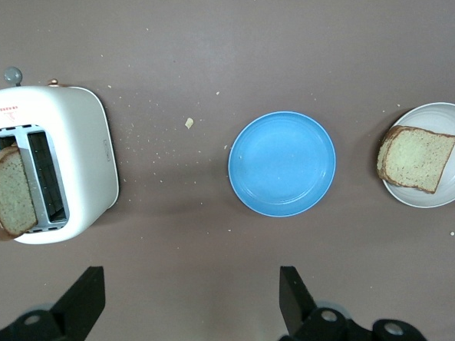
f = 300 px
If someone blew on the toaster from the side facing the middle of the photo, which way would it drift in the image, right or left?
A: left
B: right
=> A
Mirror this picture across its horizontal midline: is the toaster now right or left of centre?
A: left
B: right
=> A
